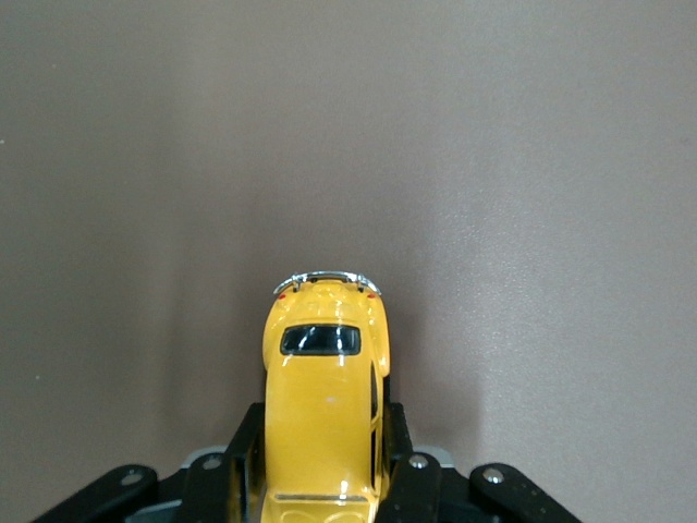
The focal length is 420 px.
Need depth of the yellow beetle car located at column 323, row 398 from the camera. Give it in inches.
~5.0 in.
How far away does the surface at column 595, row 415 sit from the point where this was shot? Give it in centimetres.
~15.3 cm.
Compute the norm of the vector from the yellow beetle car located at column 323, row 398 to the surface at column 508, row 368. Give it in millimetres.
~73 mm.
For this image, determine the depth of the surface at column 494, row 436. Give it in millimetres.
~156 mm.
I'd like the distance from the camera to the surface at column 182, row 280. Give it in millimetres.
~172 mm.
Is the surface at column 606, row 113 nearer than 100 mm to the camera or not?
No.
